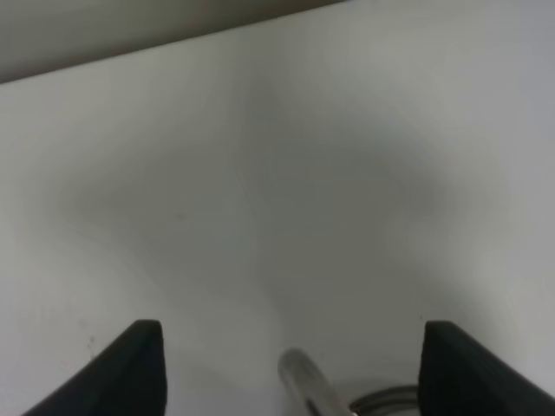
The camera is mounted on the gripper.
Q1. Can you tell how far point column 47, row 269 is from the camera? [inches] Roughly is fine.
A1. Around 8in.

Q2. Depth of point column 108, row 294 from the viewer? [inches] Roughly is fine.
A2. About 8in.

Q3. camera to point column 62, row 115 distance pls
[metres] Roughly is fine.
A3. It's 0.22m away.

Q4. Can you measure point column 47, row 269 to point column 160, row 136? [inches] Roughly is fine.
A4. approx 3in

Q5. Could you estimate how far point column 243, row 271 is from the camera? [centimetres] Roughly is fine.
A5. About 20cm.

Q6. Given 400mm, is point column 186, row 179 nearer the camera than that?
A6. Yep

